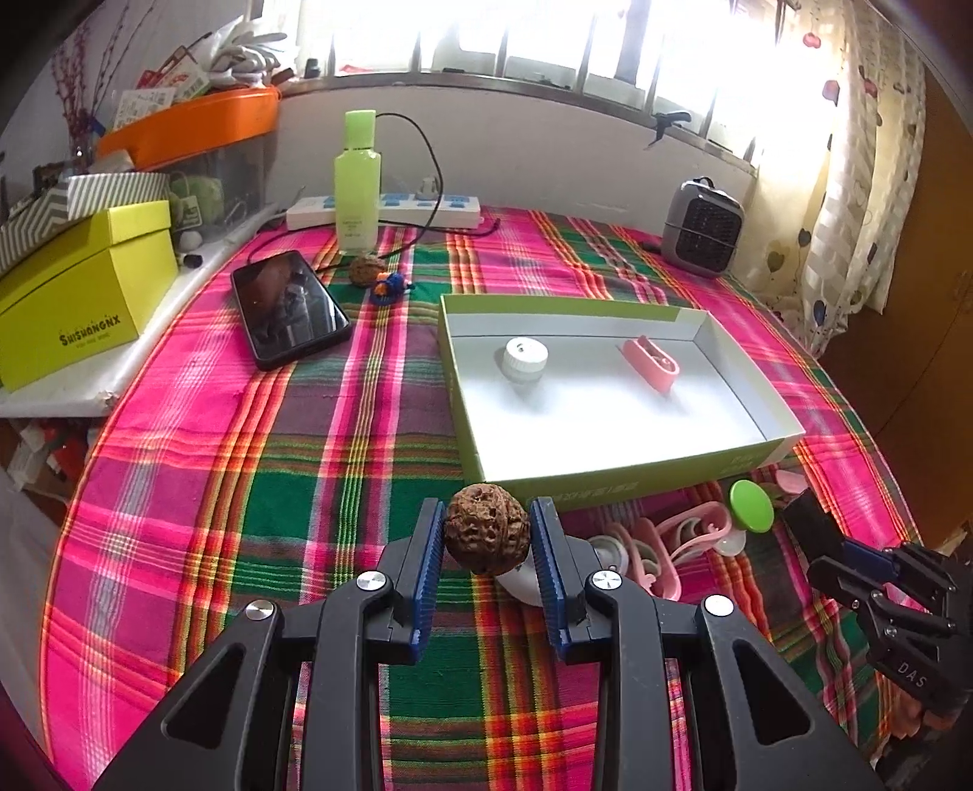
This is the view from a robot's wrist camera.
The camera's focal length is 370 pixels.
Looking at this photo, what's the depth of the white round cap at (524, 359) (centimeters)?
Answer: Roughly 22.5 cm.
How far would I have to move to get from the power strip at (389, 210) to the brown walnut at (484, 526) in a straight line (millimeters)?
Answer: I get 423 mm.
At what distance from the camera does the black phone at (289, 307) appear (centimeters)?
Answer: About 25.3 cm.
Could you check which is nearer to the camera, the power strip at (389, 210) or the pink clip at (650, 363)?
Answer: The pink clip.
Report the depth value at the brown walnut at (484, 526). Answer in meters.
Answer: About 0.105 m from the camera.
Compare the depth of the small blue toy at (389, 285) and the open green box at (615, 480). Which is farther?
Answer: The small blue toy, by depth.
